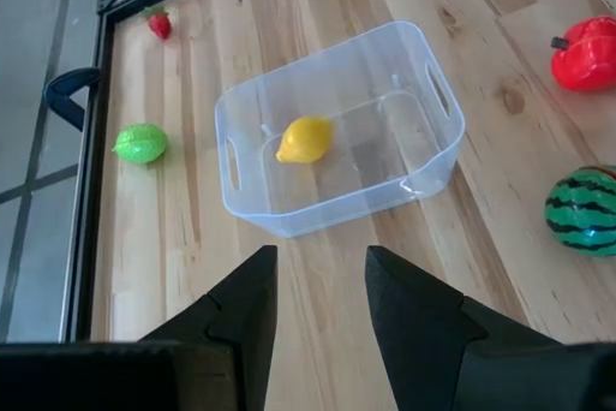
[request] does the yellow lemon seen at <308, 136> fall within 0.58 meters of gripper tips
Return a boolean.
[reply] true
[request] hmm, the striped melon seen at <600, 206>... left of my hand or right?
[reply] right
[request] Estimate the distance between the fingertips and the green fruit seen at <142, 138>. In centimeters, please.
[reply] 39.7
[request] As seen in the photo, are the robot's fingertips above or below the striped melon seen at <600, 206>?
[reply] below
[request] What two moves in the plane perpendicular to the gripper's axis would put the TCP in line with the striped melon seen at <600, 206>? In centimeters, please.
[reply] right by 18.7, then down by 3.4
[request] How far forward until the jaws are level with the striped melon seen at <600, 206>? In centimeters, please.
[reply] 13.5
